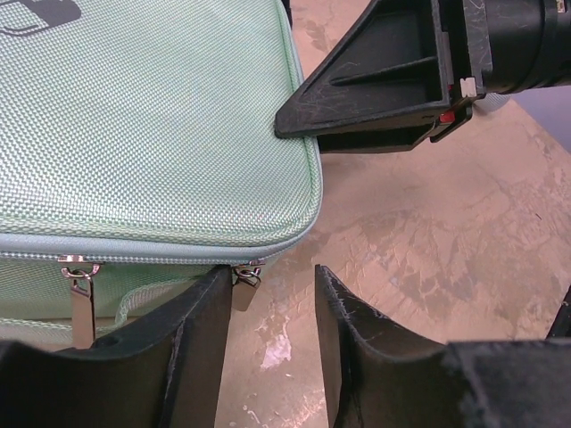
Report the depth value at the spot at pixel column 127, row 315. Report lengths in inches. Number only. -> 6.5
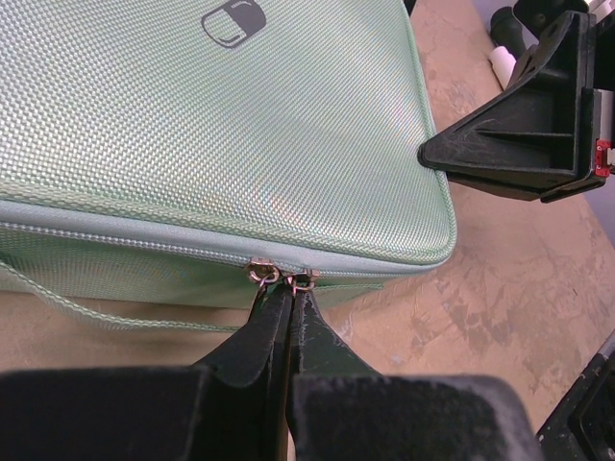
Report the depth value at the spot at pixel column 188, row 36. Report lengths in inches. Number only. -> 5.4
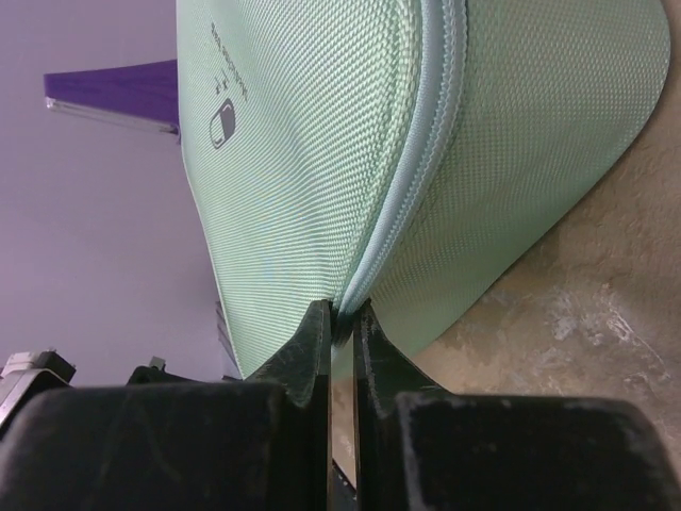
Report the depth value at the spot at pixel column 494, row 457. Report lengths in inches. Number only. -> 1.2
